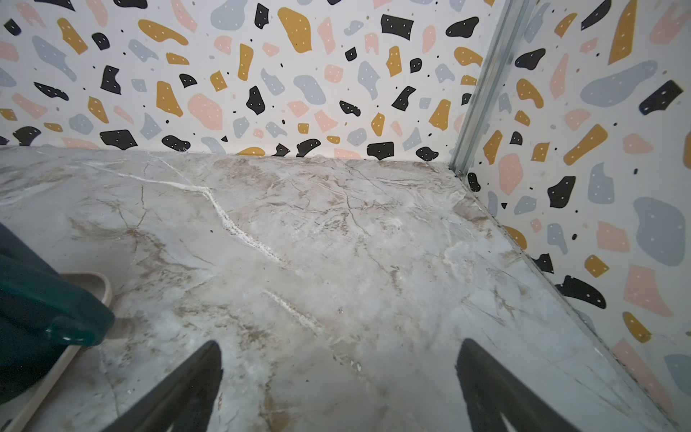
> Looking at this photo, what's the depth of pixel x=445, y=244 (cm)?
29.9 centimetres
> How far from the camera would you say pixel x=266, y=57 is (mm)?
400 millimetres
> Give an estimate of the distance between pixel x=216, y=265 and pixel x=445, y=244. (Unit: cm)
26.3 centimetres
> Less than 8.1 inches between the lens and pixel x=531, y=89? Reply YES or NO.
NO
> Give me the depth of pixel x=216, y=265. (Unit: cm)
25.1 centimetres
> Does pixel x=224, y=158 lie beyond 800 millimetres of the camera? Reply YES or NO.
NO
